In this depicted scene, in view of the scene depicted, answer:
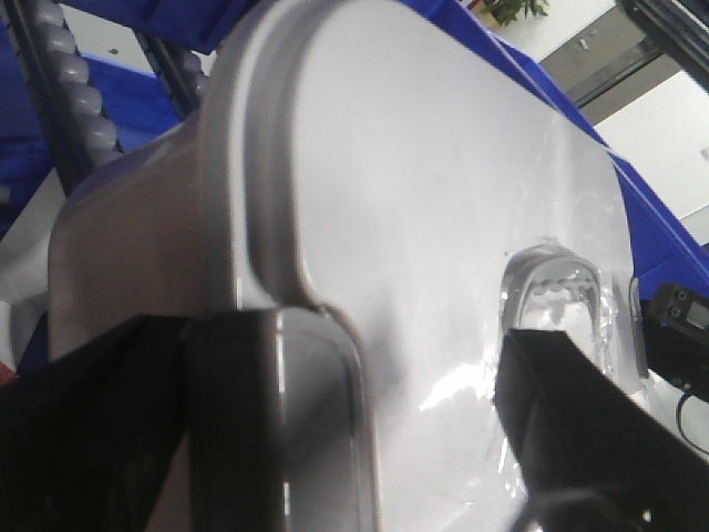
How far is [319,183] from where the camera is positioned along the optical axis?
11.7cm

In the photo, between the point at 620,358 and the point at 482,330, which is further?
the point at 620,358

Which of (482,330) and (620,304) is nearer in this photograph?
(482,330)

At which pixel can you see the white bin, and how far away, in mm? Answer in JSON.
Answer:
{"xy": [421, 200], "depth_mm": 149}

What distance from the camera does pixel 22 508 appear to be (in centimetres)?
6.3

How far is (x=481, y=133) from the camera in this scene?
18.1cm

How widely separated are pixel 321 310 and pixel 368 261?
0.020 m

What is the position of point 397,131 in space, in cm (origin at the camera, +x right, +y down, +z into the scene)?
(1.4, -2.8, 14.3)

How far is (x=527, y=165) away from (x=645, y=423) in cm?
14.4

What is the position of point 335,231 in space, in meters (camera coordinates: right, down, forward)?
(-0.001, -0.002, 0.120)

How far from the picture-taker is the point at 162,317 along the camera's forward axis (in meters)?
0.106

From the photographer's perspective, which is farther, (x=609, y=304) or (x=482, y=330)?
(x=609, y=304)

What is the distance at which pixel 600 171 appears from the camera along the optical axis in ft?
0.975

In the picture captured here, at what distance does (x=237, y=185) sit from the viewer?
4.33 inches

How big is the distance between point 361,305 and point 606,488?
65mm

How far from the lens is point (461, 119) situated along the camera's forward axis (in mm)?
171

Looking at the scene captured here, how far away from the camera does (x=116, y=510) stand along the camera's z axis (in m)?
0.071

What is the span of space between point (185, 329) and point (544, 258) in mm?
139
